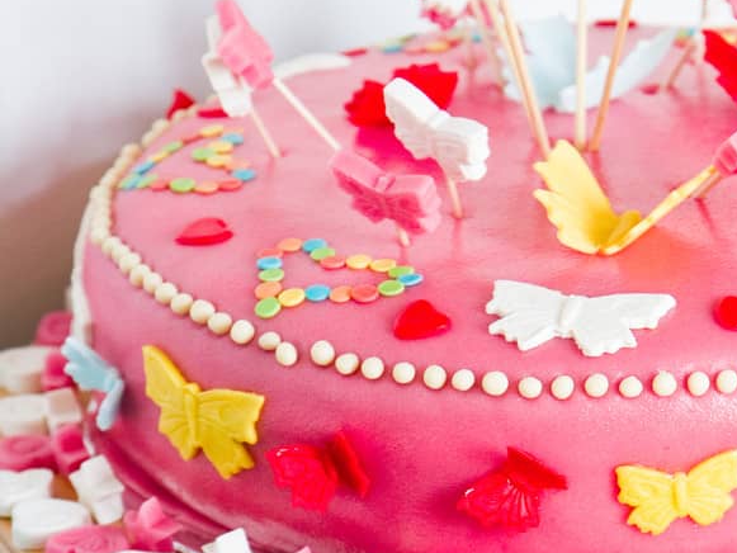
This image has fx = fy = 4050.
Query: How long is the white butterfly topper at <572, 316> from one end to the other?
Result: 5.2 cm
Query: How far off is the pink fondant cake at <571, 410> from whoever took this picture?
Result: 114.3 cm
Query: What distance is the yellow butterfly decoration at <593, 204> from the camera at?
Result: 120.4 cm
